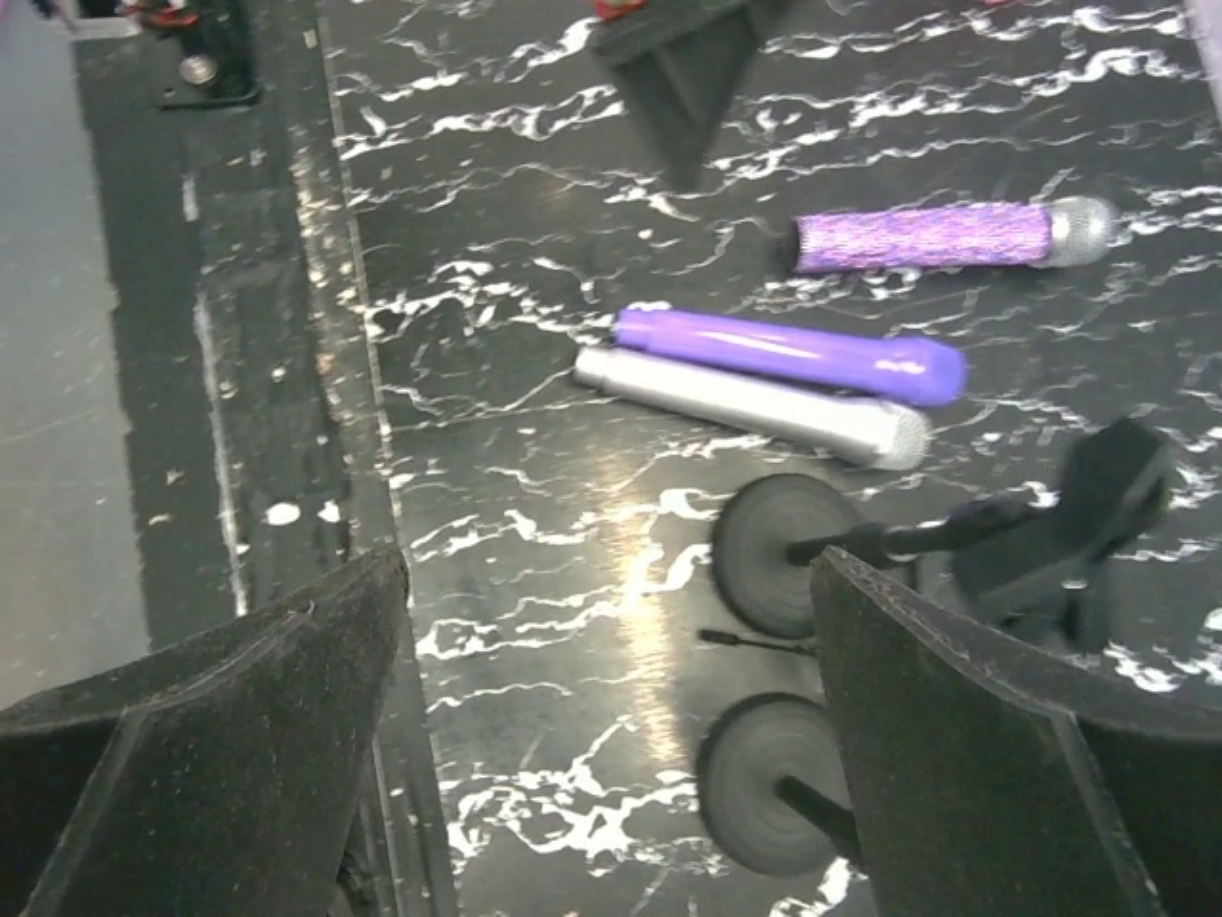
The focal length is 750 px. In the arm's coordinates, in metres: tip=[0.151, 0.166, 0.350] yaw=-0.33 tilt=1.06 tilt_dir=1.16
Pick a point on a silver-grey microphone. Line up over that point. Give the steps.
Silver-grey microphone: pixel (867, 430)
Spot straight below the gripper: (533, 595)
Gap right in the picture ~ 0.210 m
Gap up in the picture ~ 0.104 m
Picture right, in the arm's axes = (cos(yaw), sin(yaw)) = (cos(-0.33), sin(-0.33)) = (0.946, -0.324)
Picture up, in the arm's axes = (-sin(yaw), cos(yaw)) = (0.324, 0.946)
Move = gap right * picture right + gap up * picture up = 0.210 * (0.946, -0.324) + 0.104 * (0.324, 0.946) = (0.232, 0.030) m
Goal = tip + move = (0.151, 0.166) + (0.232, 0.030) = (0.383, 0.196) m
Distance to move = sqrt(0.232**2 + 0.030**2) = 0.234 m
Lined up before moving (within 0.02 m)? 0.234 >= 0.02, so no
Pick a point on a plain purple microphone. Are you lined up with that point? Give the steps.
Plain purple microphone: pixel (913, 371)
Spot straight below the gripper: (533, 595)
Gap right in the picture ~ 0.244 m
Gap up in the picture ~ 0.144 m
Picture right, in the arm's axes = (cos(yaw), sin(yaw)) = (cos(-0.33), sin(-0.33)) = (0.946, -0.324)
Picture up, in the arm's axes = (-sin(yaw), cos(yaw)) = (0.324, 0.946)
Move = gap right * picture right + gap up * picture up = 0.244 * (0.946, -0.324) + 0.144 * (0.324, 0.946) = (0.277, 0.057) m
Goal = tip + move = (0.151, 0.166) + (0.277, 0.057) = (0.428, 0.223) m
Distance to move = sqrt(0.277**2 + 0.057**2) = 0.283 m
Lined up (within 0.02 m)? 0.283 >= 0.02, so no
